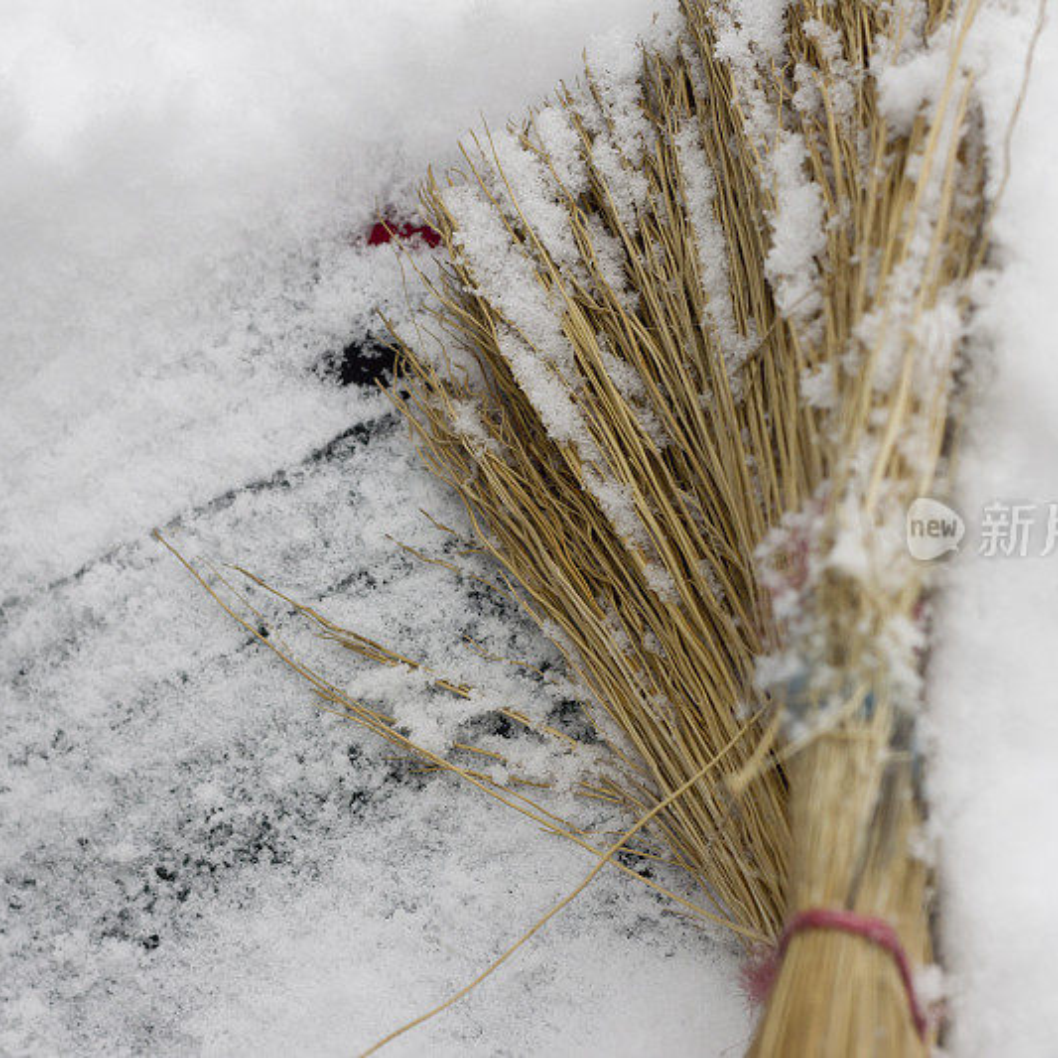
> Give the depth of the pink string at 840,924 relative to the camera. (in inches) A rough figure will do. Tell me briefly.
14 inches or so.
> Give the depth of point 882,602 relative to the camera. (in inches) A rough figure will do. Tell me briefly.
14 inches or so.
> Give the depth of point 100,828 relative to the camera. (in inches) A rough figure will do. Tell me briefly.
19 inches or so.
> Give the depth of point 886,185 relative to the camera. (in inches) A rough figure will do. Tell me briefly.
15 inches or so.
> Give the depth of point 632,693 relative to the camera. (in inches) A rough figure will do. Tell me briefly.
17 inches or so.
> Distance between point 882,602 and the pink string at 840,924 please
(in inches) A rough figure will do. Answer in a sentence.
It comes to 4 inches.
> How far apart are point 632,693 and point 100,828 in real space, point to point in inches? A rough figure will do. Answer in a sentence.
I get 8 inches.
